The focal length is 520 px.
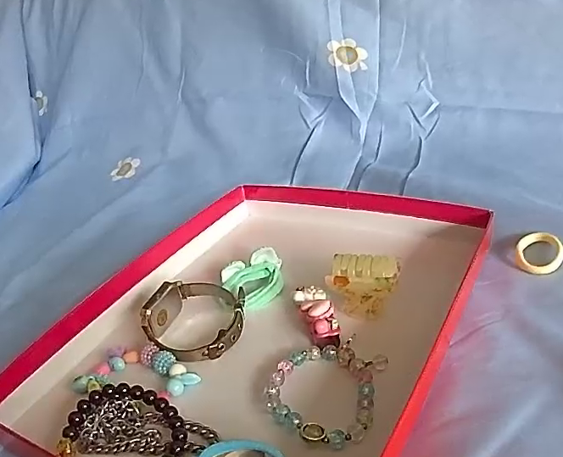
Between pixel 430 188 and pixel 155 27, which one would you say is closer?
pixel 430 188

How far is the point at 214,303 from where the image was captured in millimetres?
335

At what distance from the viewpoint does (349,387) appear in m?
0.244

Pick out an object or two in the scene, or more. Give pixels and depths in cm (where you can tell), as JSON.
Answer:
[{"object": "clear bead bracelet", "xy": [320, 398]}, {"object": "bedsheet", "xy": [435, 46], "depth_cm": 57.0}, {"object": "cuff bracelet", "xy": [193, 321]}]

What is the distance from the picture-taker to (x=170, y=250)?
379 mm

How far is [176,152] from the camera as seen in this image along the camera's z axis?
0.678 metres

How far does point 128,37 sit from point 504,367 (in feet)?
2.317

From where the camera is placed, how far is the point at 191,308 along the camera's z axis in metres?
0.335

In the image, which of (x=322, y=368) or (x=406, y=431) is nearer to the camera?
(x=406, y=431)

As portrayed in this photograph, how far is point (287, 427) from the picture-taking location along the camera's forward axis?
0.738ft

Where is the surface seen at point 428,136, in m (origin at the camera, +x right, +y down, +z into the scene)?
(0.158, -0.106, 0.553)

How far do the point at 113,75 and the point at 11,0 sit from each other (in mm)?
341

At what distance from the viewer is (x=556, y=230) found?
348 mm

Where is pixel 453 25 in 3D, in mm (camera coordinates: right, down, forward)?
(196, -250, 564)

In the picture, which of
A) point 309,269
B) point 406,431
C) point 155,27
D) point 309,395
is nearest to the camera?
point 406,431

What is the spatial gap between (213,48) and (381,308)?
492 millimetres

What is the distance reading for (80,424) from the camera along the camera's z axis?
0.767 ft

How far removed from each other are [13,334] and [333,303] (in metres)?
0.240
